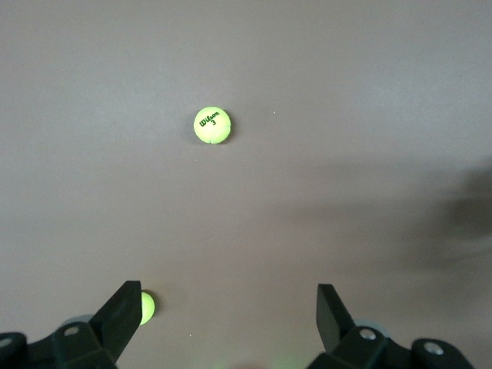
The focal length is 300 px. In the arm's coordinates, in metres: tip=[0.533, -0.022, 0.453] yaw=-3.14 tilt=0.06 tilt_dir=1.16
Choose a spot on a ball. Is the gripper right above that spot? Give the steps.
Ball: at (213, 126)
Going straight down, the gripper lands at: (248, 186)
Gap right in the picture ≈ -0.060 m
Gap up in the picture ≈ 0.120 m
Picture right, in the arm's axes = (cos(yaw), sin(yaw)) = (cos(-3.14), sin(-3.14)) = (-1.000, -0.002)
Picture up, in the arm's axes = (-sin(yaw), cos(yaw)) = (0.002, -1.000)
Move = gap right * picture right + gap up * picture up = -0.060 * (-1.000, -0.002) + 0.120 * (0.002, -1.000) = (0.060, -0.120) m
Goal = tip + move = (0.533, -0.022) + (0.060, -0.120) = (0.593, -0.142) m
Distance to move = sqrt(0.060^2 + (-0.120)^2) = 0.134 m
Lined up (within 0.02 m)? 0.134 >= 0.02, so no
